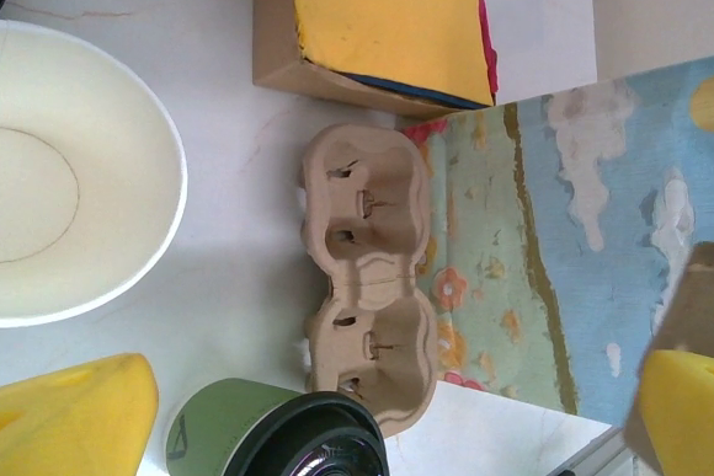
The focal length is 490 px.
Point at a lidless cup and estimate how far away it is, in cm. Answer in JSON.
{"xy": [68, 212], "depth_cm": 23.6}
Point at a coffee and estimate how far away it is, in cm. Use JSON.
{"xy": [283, 447], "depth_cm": 20.0}
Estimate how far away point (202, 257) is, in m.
0.299
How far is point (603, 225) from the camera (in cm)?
28.7
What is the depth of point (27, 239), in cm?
22.5
